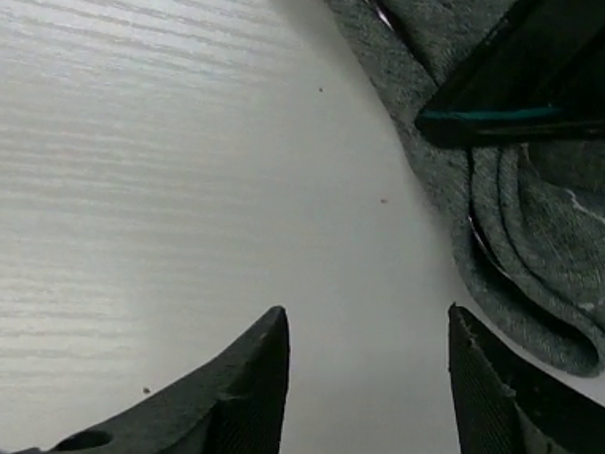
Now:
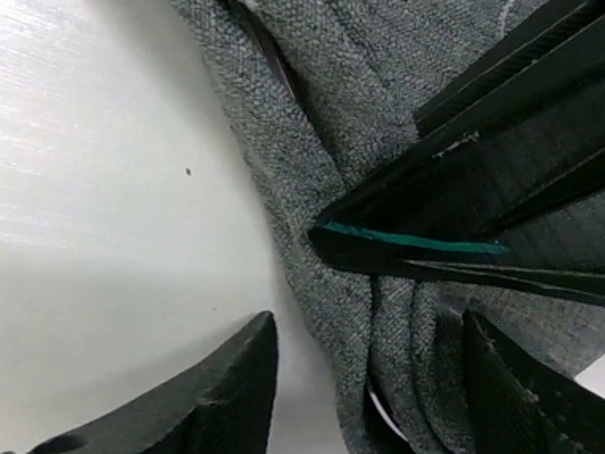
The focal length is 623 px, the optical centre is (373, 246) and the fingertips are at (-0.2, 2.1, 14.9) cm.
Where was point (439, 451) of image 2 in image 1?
[527, 274]
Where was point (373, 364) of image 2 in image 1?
[474, 213]
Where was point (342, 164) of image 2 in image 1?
[431, 70]
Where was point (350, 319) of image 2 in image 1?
[452, 183]
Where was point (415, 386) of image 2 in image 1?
[503, 224]
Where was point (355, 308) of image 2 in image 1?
[456, 174]
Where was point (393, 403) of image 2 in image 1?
[489, 239]
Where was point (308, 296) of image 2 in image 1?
[424, 171]
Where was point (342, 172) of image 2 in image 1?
[432, 76]
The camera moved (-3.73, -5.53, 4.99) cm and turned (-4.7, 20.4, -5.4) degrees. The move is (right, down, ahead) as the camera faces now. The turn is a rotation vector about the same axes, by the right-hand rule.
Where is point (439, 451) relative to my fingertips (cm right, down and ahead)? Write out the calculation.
In image 1: (527, 274)
Lens distortion: small
With the camera's turn undone = (527, 274) rotated by (4.7, -20.4, 5.4) degrees = (301, 226)
Shift in y = 226 − 451 = -225 px
Pixels from centre = 226 − 246 = -20 px
Depth = (focal length × move down − pixels from centre × move ahead) ÷ shift = (623 × (-5.53) − (-20) × 4.99) ÷ (-225) = (-3445.19 − (-99.8)) ÷ (-225) = -3345.39 ÷ (-225) = 14.9 cm
Right of the camera = (x − centre x) × depth ÷ focal length = (439 − 373) × 14.9 ÷ 623 = 1.6 cm
Down from the camera = (y − centre y) × depth ÷ focal length = (451 − 246) × 14.9 ÷ 623 = 4.9 cm
Offset = (right, down, depth) − fingertips = (1.6, 4.9, 14.9) − (-0.2, 2.1, 14.9) = (1.8, 2.8, 0.0) cm
Between the fingers? no
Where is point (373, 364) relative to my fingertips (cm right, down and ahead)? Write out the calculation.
In image 1: (474, 213)
Lens distortion: small
With the camera's turn undone = (474, 213) rotated by (4.7, -20.4, 5.4) degrees = (255, 160)
Shift in y = 160 − 364 = -204 px
Pixels from centre = 160 − 246 = -86 px
Depth = (focal length × move down − pixels from centre × move ahead) ÷ shift = (623 × (-5.53) − (-86) × 4.99) ÷ (-204) = (-3445.19 − (-429.14)) ÷ (-204) = -3016.05 ÷ (-204) = 14.8 cm
Right of the camera = (x − centre x) × depth ÷ focal length = (373 − 373) × 14.8 ÷ 623 = 0.0 cm
Down from the camera = (y − centre y) × depth ÷ focal length = (364 − 246) × 14.8 ÷ 623 = 2.8 cm
Offset = (right, down, depth) − fingertips = (0.0, 2.8, 14.8) − (-0.2, 2.1, 14.9) = (0.2, 0.7, -0.1) cm
Between the fingers? yes
